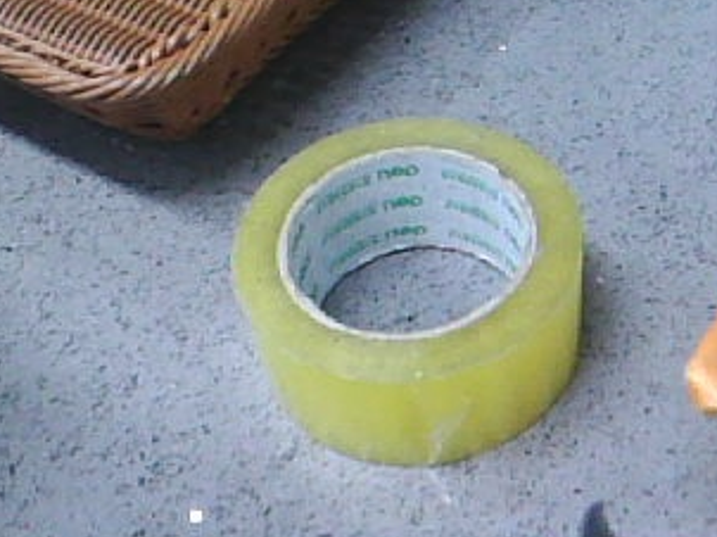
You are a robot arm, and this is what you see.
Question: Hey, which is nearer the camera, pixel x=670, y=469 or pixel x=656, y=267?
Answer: pixel x=670, y=469

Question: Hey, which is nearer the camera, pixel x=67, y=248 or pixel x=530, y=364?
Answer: pixel x=530, y=364

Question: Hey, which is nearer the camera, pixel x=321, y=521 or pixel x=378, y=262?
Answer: pixel x=321, y=521

